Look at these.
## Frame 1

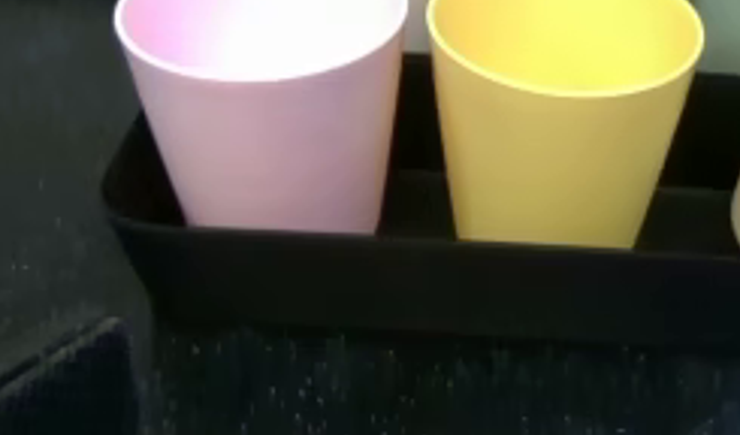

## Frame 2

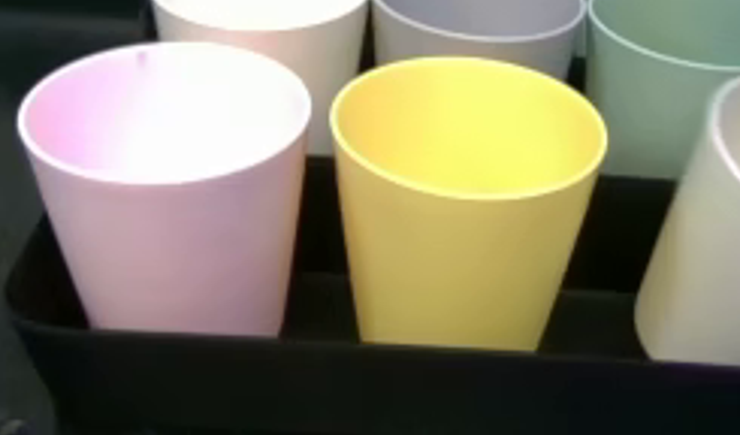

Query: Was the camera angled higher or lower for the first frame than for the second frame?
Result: lower
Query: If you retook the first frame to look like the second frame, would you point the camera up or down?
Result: up
